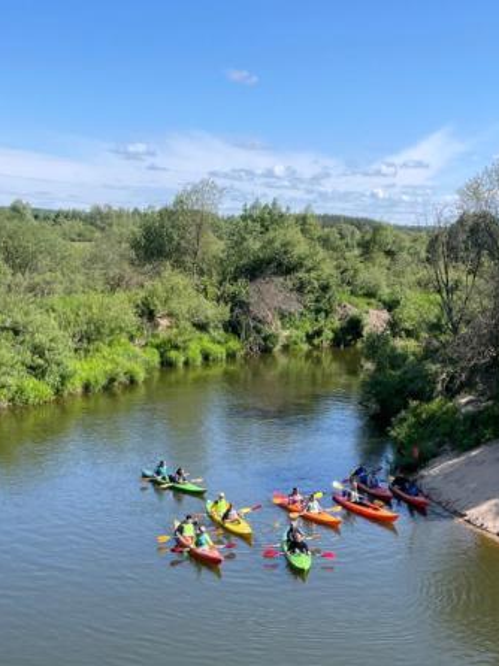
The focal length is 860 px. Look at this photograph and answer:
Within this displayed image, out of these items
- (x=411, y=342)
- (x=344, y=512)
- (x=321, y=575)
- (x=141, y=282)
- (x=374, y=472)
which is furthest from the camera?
(x=141, y=282)

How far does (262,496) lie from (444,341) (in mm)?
14015

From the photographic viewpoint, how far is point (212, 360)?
64.3 m

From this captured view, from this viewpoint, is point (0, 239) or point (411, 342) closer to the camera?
point (411, 342)

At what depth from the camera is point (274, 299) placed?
233ft

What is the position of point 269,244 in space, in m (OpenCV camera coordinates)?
(1.80, -7.40, 75.28)

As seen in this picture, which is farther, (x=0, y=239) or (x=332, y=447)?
(x=0, y=239)

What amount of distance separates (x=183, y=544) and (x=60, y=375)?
26.9m

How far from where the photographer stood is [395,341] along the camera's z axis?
4531 cm

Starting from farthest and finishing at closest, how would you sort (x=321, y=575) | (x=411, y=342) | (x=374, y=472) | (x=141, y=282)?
(x=141, y=282)
(x=411, y=342)
(x=374, y=472)
(x=321, y=575)

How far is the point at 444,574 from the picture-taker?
2370 cm

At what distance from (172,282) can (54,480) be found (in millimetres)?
34445

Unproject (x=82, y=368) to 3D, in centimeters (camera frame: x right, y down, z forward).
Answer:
(-991, 220, 5229)

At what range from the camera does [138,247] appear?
8100cm

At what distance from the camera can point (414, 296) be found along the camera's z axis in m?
66.1

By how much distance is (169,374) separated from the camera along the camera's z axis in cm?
5914

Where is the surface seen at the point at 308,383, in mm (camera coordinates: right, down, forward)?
(3881, 3321, 56347)

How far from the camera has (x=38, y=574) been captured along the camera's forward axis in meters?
23.2

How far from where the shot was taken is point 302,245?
7510 centimetres

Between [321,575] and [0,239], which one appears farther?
[0,239]

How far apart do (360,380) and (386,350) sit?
12763 millimetres

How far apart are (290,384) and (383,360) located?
41.4 feet

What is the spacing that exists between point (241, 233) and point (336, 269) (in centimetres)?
944
